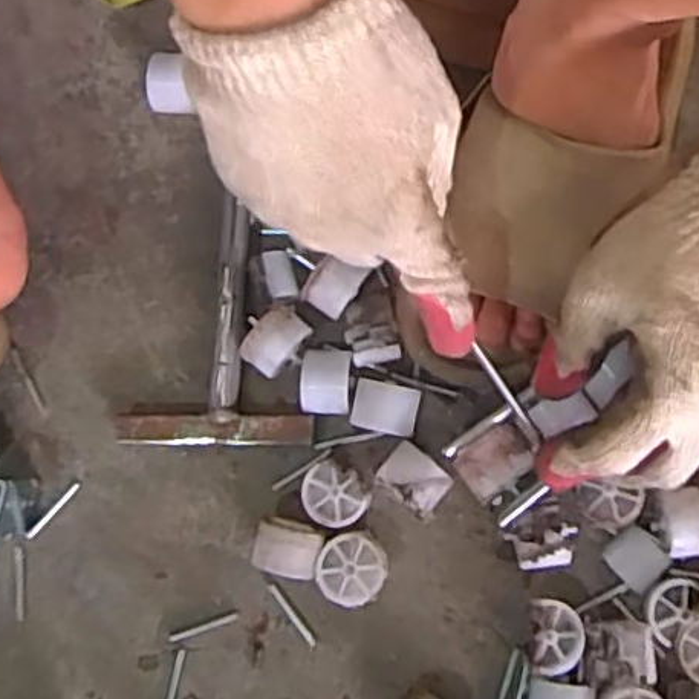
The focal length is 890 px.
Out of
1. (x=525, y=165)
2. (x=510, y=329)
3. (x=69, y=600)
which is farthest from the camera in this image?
(x=69, y=600)

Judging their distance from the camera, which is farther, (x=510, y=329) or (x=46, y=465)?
(x=46, y=465)

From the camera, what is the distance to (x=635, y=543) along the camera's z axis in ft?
1.518

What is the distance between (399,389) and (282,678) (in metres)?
0.163

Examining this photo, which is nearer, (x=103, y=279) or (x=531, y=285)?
(x=531, y=285)

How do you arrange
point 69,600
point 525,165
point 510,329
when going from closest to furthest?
point 525,165 < point 510,329 < point 69,600

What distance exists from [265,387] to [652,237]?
230mm

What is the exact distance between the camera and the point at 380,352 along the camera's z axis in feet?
1.548

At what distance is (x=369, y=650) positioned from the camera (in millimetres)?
482

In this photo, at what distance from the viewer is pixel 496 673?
18.62 inches

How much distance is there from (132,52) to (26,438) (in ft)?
0.757

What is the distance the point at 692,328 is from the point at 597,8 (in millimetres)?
139

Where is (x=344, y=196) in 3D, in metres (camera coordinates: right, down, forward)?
(-0.001, -0.054, 0.308)

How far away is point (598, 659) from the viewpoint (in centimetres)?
44.7

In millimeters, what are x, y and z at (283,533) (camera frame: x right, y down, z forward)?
(-32, 92, 460)

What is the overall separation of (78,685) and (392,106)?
0.359 metres

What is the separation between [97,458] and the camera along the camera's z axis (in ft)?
1.646

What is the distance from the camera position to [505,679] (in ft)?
1.547

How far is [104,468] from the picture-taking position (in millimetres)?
501

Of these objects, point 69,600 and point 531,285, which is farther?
point 69,600

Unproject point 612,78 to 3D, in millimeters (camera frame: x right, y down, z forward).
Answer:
(126, -130, 409)

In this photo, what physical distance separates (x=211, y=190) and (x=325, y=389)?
0.447 feet

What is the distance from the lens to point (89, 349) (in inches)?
20.05
